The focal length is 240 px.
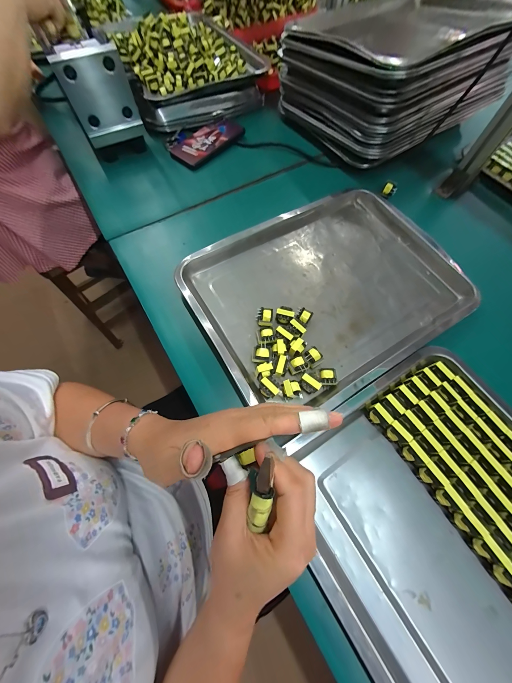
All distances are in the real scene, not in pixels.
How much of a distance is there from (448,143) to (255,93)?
1.467 feet

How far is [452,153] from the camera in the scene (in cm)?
54.2

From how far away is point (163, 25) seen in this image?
1.666 feet

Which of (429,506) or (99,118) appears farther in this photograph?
(99,118)

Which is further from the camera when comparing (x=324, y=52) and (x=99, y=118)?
(x=99, y=118)

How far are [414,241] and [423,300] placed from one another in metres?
0.120

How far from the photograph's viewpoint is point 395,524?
252 millimetres

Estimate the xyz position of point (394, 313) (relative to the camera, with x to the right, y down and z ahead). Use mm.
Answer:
(205, -41, 359)

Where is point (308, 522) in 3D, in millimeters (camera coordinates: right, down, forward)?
(37, 129, 174)

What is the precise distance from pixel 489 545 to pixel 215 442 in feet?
0.918

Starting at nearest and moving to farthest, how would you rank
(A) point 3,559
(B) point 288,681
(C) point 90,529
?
(A) point 3,559
(C) point 90,529
(B) point 288,681

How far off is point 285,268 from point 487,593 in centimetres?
42.9

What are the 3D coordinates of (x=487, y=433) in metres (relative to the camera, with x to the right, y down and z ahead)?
(0.262, 0.104, 0.273)

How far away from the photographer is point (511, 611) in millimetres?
229

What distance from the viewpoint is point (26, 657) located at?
146 mm

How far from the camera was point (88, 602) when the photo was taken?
186 mm

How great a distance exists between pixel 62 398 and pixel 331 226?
0.471 meters

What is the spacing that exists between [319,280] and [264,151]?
1.077ft

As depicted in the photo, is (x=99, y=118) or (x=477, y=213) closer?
(x=99, y=118)

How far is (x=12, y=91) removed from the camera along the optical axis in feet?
1.131

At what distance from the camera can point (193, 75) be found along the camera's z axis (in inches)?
20.07

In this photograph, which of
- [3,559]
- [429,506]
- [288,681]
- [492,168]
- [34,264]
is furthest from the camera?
[288,681]

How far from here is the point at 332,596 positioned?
212 mm
